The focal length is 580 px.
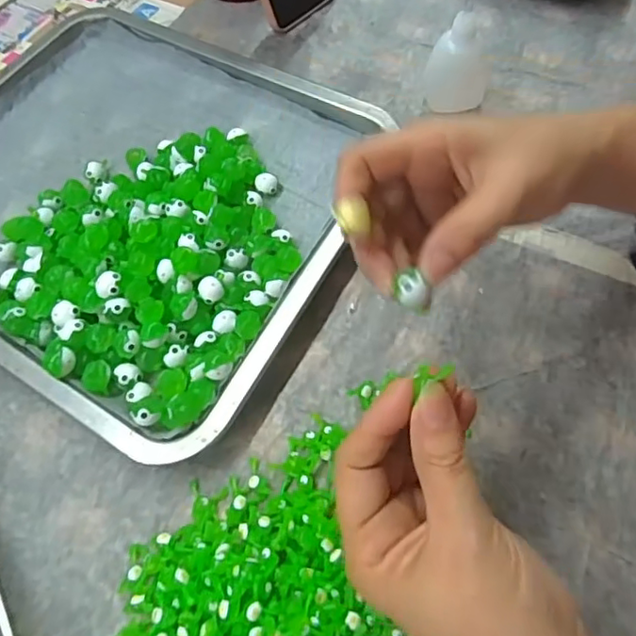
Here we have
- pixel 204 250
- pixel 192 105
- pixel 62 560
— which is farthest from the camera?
pixel 192 105

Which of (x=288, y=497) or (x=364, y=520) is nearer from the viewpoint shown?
(x=364, y=520)

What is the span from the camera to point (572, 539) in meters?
0.30

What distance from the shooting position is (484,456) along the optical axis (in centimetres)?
31.5

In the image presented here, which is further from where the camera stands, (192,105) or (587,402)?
(192,105)

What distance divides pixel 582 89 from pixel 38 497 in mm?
432

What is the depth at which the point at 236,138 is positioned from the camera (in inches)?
15.39

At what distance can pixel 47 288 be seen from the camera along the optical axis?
0.34 m

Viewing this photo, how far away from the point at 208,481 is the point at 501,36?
387 mm

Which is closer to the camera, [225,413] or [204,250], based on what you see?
[225,413]

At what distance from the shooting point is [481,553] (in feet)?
0.71

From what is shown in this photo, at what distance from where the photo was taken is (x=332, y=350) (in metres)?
0.34

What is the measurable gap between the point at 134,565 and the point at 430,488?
161 mm

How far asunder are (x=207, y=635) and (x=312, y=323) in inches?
6.01

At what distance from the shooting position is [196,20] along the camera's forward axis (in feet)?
1.53

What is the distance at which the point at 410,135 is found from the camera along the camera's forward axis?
237 millimetres

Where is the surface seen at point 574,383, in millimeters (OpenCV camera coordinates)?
(140, 32, 324)

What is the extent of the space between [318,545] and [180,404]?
94mm

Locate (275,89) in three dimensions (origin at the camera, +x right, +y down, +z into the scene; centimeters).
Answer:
(-3.1, -17.0, 40.5)

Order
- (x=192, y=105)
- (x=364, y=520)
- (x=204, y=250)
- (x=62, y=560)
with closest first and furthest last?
1. (x=364, y=520)
2. (x=62, y=560)
3. (x=204, y=250)
4. (x=192, y=105)

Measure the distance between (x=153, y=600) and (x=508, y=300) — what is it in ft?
0.78

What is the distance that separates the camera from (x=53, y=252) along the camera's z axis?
1.182ft

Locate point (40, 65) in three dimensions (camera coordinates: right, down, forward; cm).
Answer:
(-22.3, -20.4, 43.9)
